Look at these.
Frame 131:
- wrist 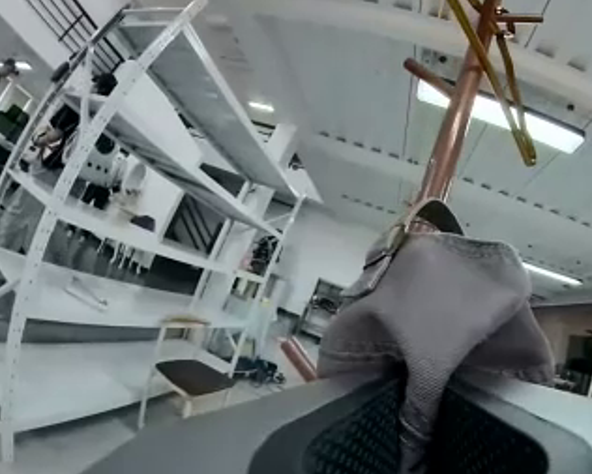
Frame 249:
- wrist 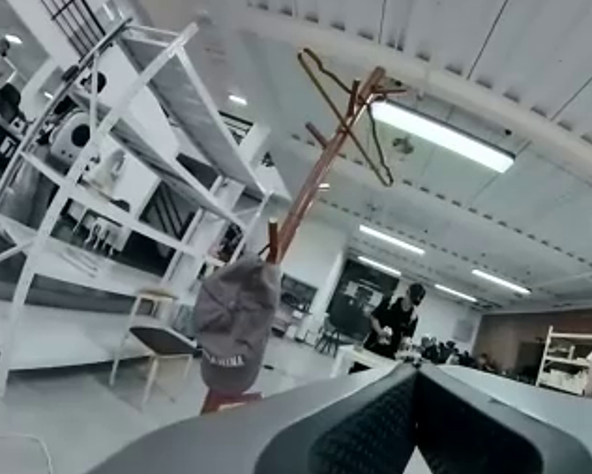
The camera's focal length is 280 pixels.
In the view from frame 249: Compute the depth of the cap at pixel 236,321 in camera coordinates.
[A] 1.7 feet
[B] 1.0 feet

[A] 1.7 feet

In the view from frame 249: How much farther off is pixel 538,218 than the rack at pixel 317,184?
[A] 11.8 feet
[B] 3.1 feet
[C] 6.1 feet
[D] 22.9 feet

[C] 6.1 feet

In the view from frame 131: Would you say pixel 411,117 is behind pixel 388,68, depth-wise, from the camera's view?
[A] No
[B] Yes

[B] Yes

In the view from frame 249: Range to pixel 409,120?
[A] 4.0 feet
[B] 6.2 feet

[B] 6.2 feet

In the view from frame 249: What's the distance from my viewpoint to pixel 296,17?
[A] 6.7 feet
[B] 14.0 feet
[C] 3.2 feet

[A] 6.7 feet

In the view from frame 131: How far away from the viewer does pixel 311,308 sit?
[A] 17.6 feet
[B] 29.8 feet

[A] 17.6 feet

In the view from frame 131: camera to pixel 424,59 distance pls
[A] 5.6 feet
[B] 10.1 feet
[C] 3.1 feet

[A] 5.6 feet

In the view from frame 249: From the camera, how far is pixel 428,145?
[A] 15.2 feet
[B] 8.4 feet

[B] 8.4 feet

